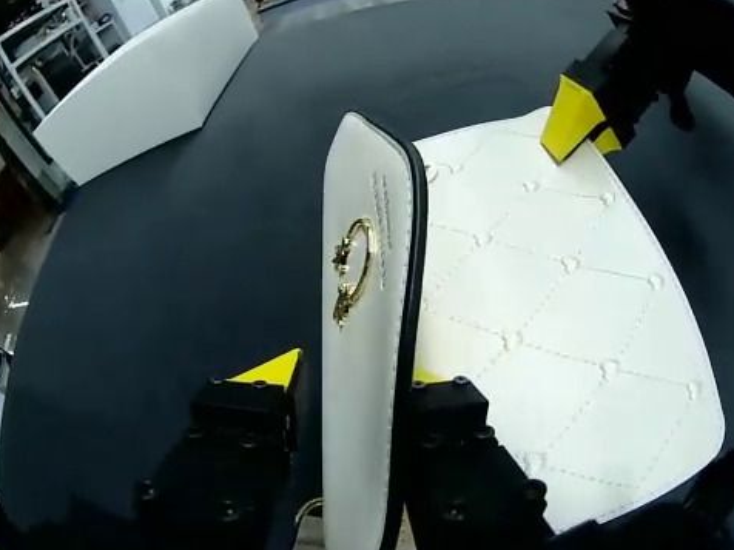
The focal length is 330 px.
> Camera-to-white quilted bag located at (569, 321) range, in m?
approximately 0.112 m
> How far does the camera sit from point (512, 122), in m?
approximately 0.168 m
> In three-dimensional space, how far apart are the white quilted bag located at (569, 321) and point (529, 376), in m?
approximately 0.028 m
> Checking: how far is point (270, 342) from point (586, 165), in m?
approximately 0.205 m
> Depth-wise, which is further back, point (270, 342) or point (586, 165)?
point (270, 342)
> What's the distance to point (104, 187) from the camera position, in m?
approximately 0.368 m
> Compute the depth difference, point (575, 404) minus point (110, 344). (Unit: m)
approximately -0.117 m
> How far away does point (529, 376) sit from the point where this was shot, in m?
approximately 0.107 m
